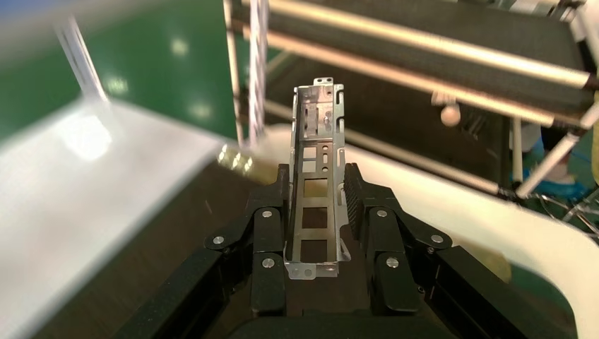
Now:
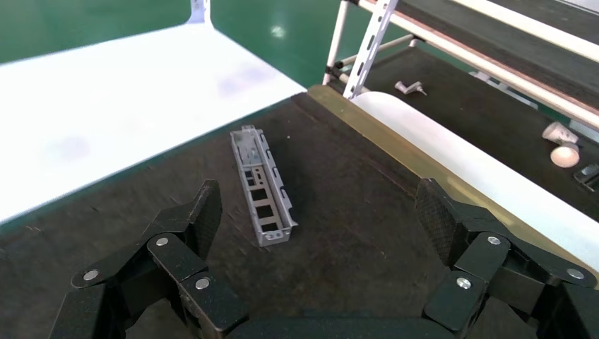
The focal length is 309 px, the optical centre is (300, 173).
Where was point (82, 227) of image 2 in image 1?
out of view
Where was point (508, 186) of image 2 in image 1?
[395, 180]
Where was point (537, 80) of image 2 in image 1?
[404, 71]
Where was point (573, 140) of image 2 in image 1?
[453, 99]
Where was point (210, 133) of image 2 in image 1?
[135, 226]
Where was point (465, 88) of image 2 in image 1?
[360, 77]
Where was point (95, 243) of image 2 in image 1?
out of view
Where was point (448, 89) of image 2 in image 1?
[346, 82]
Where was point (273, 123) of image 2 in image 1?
[188, 198]
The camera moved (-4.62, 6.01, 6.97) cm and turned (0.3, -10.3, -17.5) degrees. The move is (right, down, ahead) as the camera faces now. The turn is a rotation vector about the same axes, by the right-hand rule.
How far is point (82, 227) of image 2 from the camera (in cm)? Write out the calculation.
Match in image 1: out of view, so can't triangulate
Estimated depth ≈ 25.2 cm
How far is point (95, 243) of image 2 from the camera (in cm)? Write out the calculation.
Match in image 1: out of view, so can't triangulate
Estimated depth ≈ 24.5 cm
